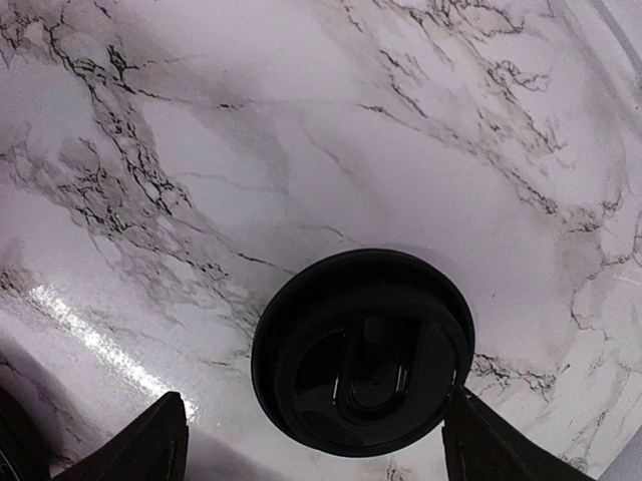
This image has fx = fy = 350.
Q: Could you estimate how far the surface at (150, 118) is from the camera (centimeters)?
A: 11.0 centimeters
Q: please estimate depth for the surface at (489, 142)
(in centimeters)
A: 12.1 centimeters
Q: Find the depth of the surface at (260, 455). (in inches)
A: 5.3 inches
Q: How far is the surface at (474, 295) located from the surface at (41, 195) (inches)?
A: 7.2 inches
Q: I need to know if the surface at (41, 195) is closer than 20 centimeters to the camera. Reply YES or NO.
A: YES
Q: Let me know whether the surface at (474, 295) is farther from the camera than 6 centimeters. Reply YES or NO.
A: YES
